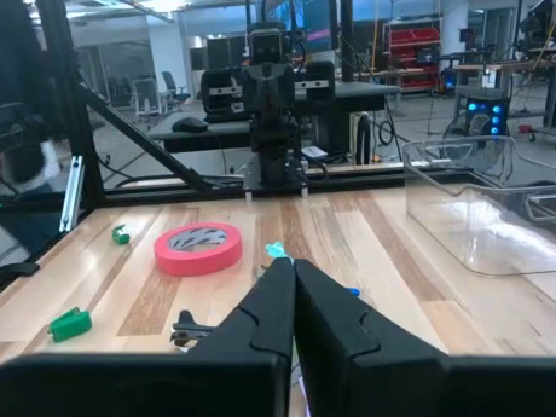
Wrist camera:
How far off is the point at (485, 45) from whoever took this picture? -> 4545 millimeters
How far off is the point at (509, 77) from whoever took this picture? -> 4475 millimeters
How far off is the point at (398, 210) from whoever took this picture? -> 653 millimeters
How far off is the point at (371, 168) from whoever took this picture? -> 829 millimeters
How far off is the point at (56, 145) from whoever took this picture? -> 744 millimeters
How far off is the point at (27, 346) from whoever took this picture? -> 375 millimeters
